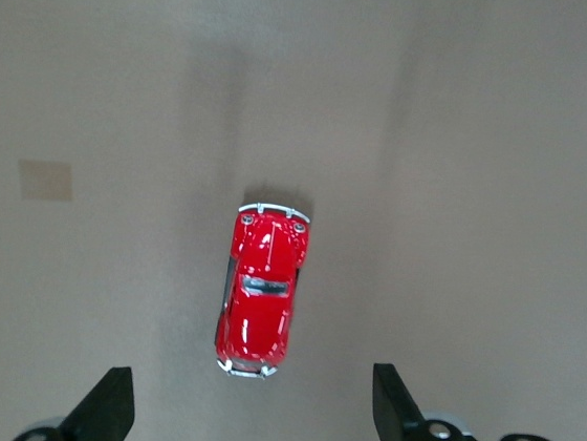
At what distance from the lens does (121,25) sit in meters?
0.216

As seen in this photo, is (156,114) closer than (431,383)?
Yes

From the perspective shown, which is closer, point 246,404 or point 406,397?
point 406,397

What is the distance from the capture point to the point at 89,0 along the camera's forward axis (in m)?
0.211

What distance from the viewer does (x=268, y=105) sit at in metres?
0.235

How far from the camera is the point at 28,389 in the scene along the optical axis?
26.6cm

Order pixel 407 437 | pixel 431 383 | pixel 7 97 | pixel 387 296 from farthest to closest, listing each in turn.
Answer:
pixel 431 383
pixel 387 296
pixel 7 97
pixel 407 437

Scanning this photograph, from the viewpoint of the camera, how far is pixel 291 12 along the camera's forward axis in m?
0.224

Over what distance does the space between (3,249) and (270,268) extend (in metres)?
0.164

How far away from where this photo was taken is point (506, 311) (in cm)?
28.8

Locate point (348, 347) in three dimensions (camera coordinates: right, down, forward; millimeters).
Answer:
(38, 87, 282)

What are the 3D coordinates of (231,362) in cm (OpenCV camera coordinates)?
(-3.9, 8.9, 25.4)

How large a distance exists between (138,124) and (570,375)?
0.350 metres

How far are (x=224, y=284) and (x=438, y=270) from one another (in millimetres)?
142

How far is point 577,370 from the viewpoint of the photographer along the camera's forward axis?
0.307 metres

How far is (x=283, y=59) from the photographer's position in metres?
0.230

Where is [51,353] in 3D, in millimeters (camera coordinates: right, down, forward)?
(-159, 87, 261)

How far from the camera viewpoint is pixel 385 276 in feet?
0.890

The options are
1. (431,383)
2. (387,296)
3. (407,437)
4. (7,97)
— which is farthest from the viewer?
(431,383)

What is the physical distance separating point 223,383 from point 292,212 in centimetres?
13.3

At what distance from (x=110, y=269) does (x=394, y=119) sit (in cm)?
19.8

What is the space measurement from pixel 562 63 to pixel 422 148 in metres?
0.096

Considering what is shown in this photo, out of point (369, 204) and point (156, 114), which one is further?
point (369, 204)
